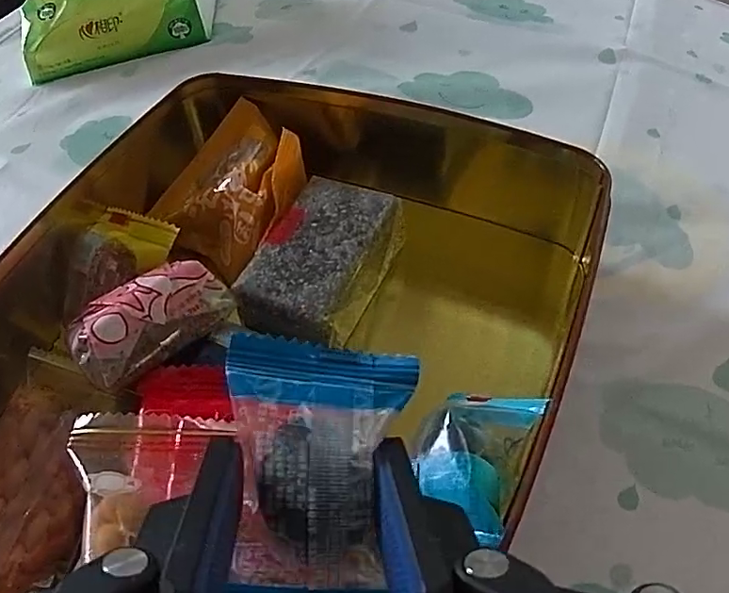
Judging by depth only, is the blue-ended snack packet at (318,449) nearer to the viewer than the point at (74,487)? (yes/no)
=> Yes
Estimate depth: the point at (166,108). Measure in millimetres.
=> 219mm
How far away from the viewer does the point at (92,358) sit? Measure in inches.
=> 6.1in
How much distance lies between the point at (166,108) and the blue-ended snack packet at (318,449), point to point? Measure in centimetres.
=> 16.7cm
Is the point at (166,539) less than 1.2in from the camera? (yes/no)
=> No
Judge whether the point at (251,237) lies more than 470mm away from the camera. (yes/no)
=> No
